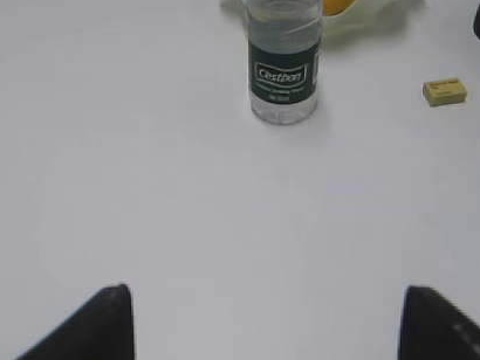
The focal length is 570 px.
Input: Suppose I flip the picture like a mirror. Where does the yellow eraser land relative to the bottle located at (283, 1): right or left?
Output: left
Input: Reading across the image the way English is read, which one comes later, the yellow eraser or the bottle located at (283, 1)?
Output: the yellow eraser
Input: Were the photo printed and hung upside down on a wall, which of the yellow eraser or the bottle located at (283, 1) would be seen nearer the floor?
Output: the bottle
